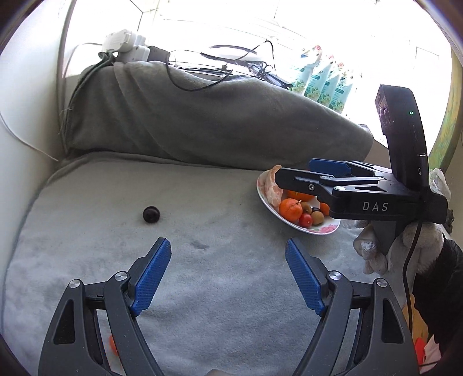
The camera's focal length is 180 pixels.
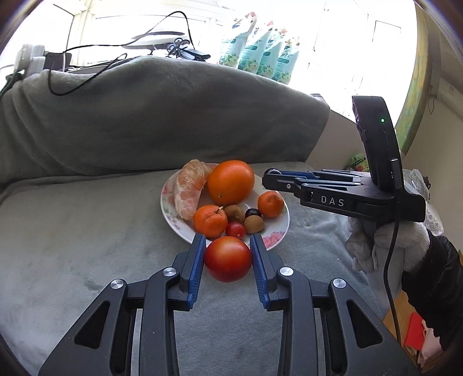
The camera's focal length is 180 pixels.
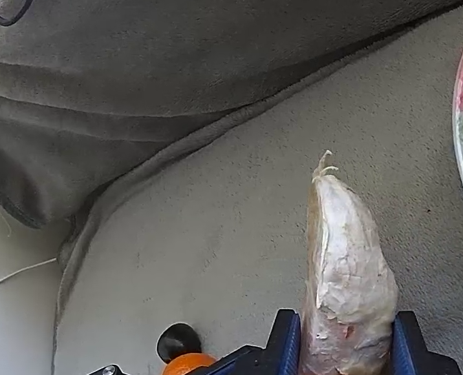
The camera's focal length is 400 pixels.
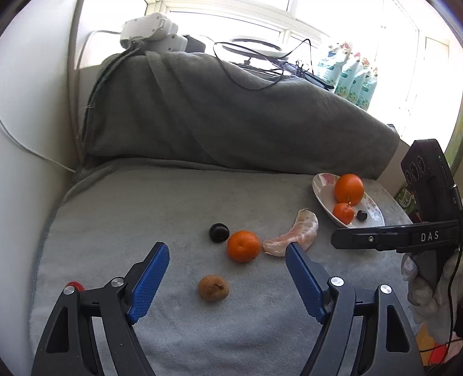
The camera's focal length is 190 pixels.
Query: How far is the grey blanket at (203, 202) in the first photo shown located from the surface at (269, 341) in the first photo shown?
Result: 224 mm
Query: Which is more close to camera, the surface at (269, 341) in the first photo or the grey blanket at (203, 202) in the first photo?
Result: the surface at (269, 341) in the first photo
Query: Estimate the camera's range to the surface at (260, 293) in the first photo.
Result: 184 mm
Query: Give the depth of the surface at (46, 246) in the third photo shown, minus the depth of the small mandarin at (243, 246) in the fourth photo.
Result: 225 mm
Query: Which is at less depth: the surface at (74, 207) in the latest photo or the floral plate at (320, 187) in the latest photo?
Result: the surface at (74, 207) in the latest photo
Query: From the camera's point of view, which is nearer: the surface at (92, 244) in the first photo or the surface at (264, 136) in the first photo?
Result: the surface at (92, 244) in the first photo
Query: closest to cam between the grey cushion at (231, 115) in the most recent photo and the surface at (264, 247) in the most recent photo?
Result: the surface at (264, 247) in the most recent photo
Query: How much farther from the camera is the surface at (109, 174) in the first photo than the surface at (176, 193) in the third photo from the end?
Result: 60 mm
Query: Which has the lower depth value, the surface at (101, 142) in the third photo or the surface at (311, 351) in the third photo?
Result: the surface at (311, 351) in the third photo
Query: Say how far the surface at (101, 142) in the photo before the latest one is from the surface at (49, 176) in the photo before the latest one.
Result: 74 mm
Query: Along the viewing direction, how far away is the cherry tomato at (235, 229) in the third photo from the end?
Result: 213 mm
